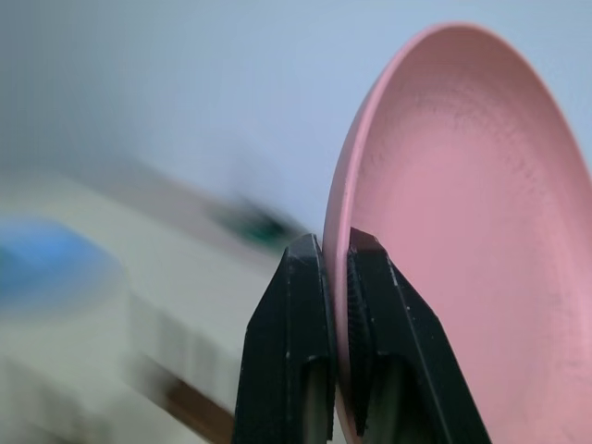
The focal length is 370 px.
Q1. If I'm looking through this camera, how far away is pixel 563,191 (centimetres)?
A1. The camera is 19.2 centimeters from pixel 563,191.

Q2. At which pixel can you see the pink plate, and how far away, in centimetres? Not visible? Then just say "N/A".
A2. 462,230, 15.2 centimeters

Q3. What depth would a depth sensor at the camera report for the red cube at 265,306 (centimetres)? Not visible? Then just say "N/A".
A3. N/A

